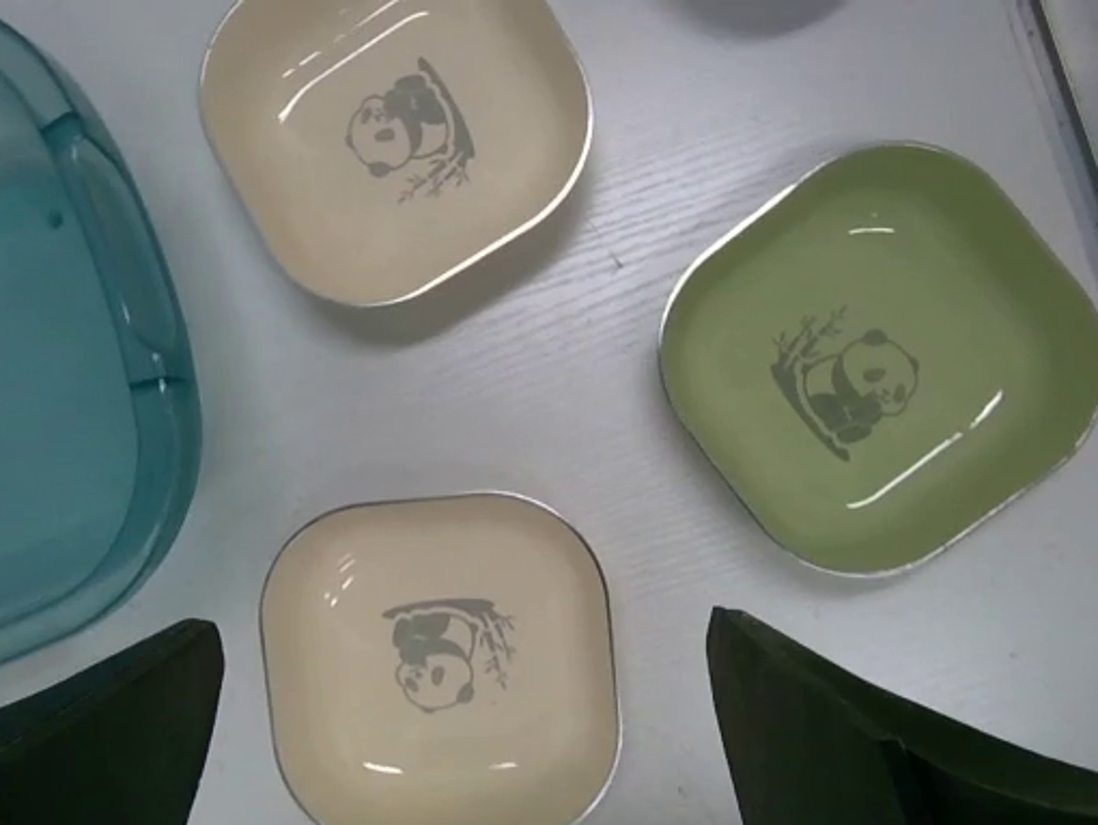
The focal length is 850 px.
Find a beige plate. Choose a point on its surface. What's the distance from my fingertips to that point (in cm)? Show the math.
Where the fingertips would meet: at (463, 633), depth ≈ 14.9 cm
Beige plate: at (395, 138), depth ≈ 36.9 cm
Ahead = object depth − fingertip depth = 36.9 − 14.9 = 22.0 cm
Right of the fingertips ≈ -3.7 cm
Down from the fingertips ≈ -18.6 cm
Distance = √(ahead² + right² + down²) = √(22.0² + (-3.7)² + (-18.6)²) = 29.0 cm
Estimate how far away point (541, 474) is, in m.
0.366
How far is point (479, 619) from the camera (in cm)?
37.1
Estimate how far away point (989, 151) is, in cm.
34.0
